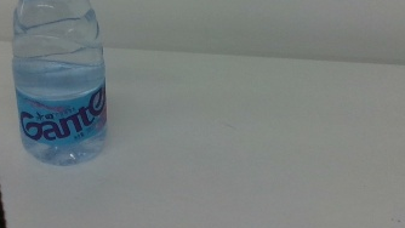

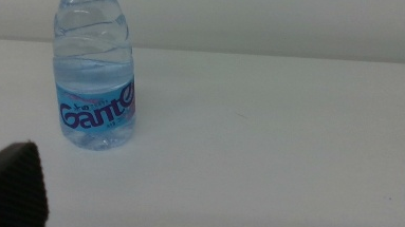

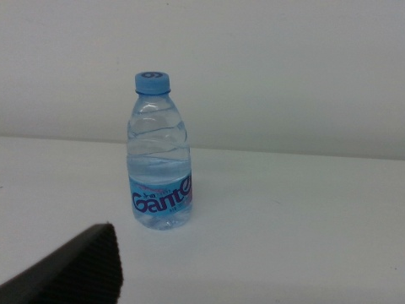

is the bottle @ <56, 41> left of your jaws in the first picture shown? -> yes
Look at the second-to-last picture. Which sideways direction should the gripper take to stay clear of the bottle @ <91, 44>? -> right
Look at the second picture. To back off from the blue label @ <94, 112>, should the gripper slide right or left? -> right
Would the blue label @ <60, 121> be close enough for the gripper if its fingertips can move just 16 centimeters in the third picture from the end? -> no
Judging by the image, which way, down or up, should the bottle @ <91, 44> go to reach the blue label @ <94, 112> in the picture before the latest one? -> down
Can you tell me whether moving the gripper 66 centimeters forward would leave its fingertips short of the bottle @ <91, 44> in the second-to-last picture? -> no
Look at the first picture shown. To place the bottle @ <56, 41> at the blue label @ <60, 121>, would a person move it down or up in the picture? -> down
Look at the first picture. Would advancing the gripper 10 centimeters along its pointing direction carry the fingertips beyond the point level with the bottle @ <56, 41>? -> no
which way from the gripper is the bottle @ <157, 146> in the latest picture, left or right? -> left
